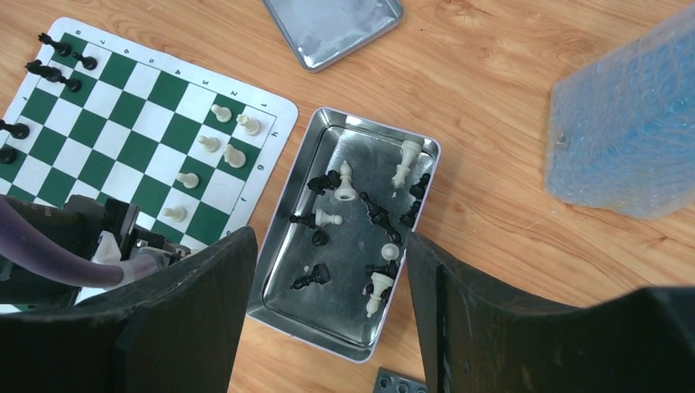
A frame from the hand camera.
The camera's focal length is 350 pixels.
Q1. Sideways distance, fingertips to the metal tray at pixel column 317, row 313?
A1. About 1.9 cm left, I think.

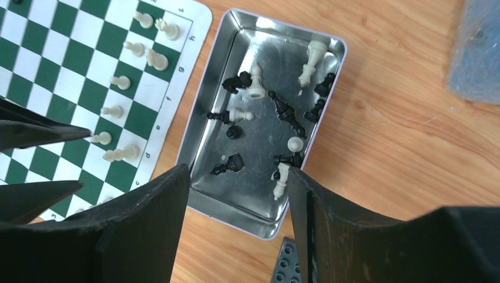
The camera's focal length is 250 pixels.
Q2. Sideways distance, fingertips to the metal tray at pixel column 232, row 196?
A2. About 1.2 cm left, I think.

